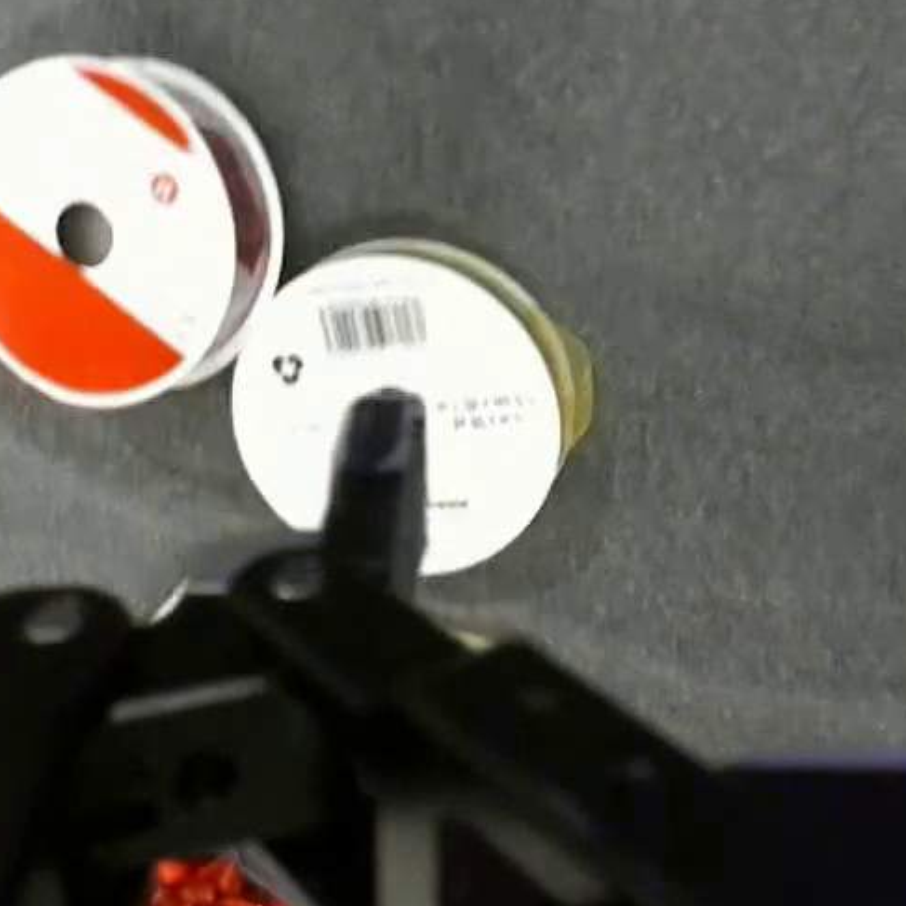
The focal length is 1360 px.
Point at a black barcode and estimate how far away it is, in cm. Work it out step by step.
Location: (371, 324)
Edges: (324, 331), (425, 318)
Size in pixels = √((425 − 324)² + (331 − 318)²) = 102 px
True size ≈ 3.0 cm
Distance from the camera = focal length × true size ÷ size in pixels = 1360 × 3.0 ÷ 102 = 40.0 cm
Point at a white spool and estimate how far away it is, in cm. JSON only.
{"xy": [477, 436], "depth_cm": 39.7}
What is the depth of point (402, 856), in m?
0.097
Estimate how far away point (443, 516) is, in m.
0.408
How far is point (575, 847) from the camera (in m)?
0.080
